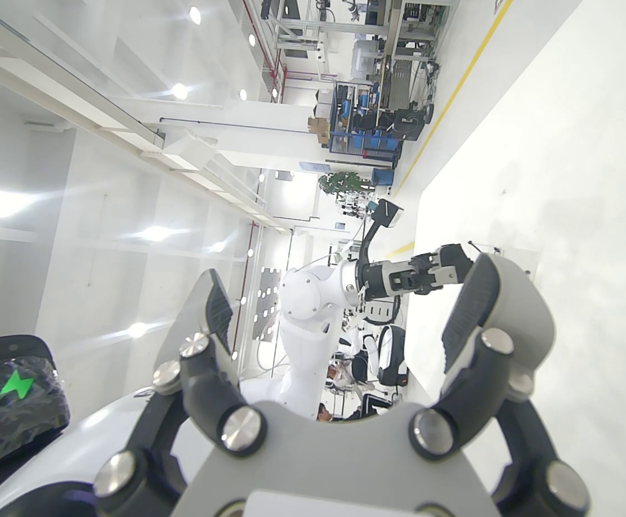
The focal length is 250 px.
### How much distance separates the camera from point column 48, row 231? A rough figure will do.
142 in.

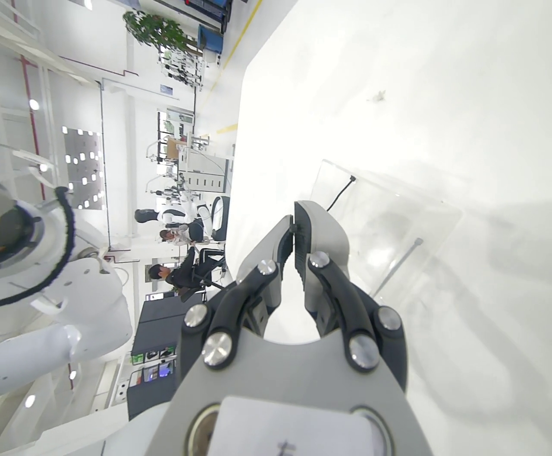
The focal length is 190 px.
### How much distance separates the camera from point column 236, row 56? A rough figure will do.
130 in.

